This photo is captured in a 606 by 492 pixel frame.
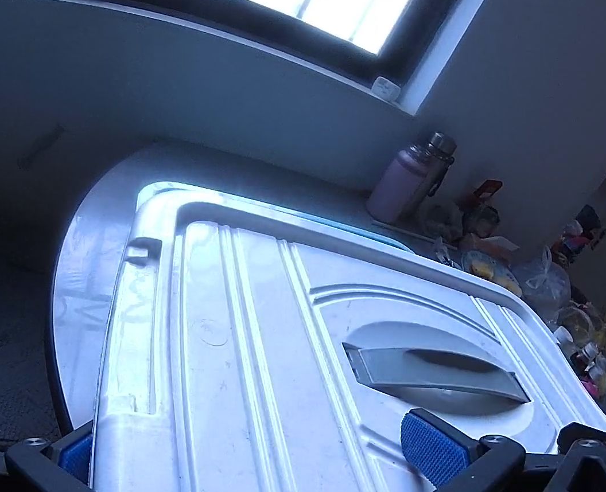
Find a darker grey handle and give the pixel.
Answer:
(435,371)

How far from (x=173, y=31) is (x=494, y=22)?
709mm

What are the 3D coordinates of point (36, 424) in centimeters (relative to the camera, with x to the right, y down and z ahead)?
(-42.1, 26.8, 54.6)

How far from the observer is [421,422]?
0.126 meters

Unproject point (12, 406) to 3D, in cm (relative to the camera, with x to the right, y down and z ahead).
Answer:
(-46.8, 24.3, 54.8)

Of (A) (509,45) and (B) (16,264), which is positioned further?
(A) (509,45)

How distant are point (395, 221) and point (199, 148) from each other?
477 millimetres

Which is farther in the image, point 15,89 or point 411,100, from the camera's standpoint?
point 411,100

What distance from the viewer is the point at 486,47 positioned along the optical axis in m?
0.893

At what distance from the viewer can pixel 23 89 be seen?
69.2cm

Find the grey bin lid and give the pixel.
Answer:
[274, 374]

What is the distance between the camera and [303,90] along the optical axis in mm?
884

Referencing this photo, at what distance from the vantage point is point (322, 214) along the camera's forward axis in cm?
88.7

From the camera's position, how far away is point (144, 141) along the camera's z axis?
2.804 ft

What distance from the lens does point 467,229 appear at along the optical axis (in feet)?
3.747

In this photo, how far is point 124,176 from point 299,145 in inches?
16.25

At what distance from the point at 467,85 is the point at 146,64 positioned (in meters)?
0.721

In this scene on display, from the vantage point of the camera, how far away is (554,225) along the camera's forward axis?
1.352 metres
